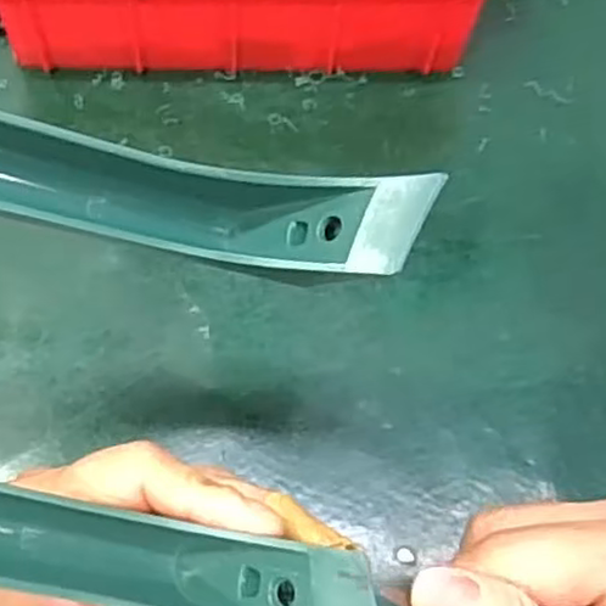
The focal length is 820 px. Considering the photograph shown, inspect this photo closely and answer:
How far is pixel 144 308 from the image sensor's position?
14.08 inches

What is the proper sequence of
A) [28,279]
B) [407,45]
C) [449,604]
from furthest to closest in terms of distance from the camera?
[407,45], [28,279], [449,604]

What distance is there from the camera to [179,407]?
1.119 ft

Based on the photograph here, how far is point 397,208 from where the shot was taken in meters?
0.226

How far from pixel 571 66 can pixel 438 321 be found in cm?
15.6

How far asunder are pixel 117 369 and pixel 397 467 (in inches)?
4.83

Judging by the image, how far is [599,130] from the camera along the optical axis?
41.1cm

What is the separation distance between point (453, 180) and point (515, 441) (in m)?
0.121

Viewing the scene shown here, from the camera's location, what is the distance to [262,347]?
0.354 metres

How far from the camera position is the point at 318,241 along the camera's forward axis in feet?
0.777

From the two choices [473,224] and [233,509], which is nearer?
[233,509]

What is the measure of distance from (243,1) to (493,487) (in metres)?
0.235

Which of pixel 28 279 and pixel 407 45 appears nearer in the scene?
pixel 28 279

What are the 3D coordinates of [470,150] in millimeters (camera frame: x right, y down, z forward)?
(76, -71, 398)

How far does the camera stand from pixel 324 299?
0.366m

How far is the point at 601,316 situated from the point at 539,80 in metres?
0.123

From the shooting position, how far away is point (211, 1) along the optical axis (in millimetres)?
371

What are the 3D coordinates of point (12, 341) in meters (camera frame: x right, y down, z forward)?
(-0.128, 0.017, 0.348)

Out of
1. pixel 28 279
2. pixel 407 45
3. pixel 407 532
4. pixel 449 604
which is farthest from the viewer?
pixel 407 45

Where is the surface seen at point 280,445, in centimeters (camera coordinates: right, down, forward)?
(-1.0, 5.9, 33.9)

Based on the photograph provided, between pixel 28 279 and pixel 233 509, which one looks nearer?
pixel 233 509

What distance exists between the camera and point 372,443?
1.120 ft

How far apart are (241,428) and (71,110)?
0.592 feet
